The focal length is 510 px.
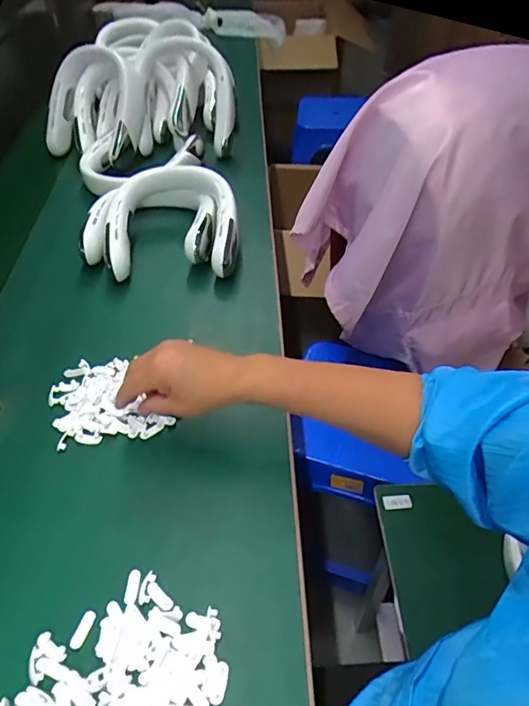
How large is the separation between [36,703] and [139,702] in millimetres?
77

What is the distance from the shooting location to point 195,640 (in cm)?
41.0

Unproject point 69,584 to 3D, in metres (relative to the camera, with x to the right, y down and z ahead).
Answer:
(-0.168, 0.200, 0.443)

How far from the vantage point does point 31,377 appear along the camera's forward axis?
61.8cm

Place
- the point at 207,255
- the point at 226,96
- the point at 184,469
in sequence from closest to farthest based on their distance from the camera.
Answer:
the point at 184,469 → the point at 207,255 → the point at 226,96

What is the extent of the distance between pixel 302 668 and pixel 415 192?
0.561 meters

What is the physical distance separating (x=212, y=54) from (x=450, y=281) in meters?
0.609

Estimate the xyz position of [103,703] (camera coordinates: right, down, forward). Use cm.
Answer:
(-11.9, 26.0, 38.0)

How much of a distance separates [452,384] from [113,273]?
0.480 meters

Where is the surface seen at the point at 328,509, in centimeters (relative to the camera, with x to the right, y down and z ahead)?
(16.0, 38.8, 127.7)

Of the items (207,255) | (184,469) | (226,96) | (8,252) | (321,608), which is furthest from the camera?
(321,608)

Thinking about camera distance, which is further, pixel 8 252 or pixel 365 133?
pixel 8 252

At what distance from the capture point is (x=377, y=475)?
856 mm

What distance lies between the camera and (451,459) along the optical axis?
407mm

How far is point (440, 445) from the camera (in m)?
0.412

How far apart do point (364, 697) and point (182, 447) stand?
0.304 m

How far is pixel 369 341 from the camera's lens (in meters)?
1.003

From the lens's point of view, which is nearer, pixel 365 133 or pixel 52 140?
pixel 365 133

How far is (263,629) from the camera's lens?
0.416 m

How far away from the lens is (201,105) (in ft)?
3.413

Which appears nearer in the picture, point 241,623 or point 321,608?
point 241,623

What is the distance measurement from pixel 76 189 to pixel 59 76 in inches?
10.78

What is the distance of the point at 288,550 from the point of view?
458 millimetres
